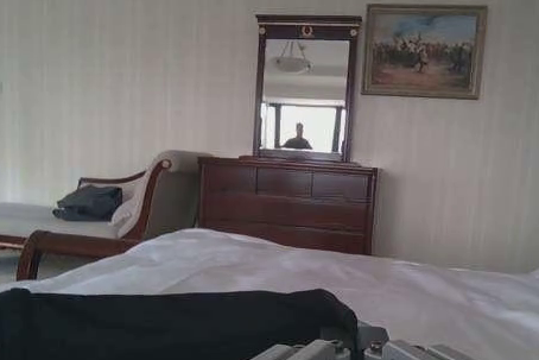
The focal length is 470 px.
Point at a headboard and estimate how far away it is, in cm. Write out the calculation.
Location: (292, 203)
Edges: (199, 195), (373, 210)
Size in the image = √((373 − 199)² + (210 − 195)²) = 175 px
Actual size ≈ 114.2 cm
Distance from the camera = focal length × actual size / size in the image = 470 × 114.2 / 175 = 306.7 cm
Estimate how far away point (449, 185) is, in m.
3.26
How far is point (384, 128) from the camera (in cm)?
328.7
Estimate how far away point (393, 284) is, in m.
1.11
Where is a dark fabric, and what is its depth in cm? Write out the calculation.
Location: (89, 203)
Edges: (57, 203), (120, 203)
Size in the image = 120 − 57 = 63 px
Actual size ≈ 42.3 cm
Distance from the camera = focal length × actual size / size in the image = 470 × 42.3 / 63 = 315.6 cm
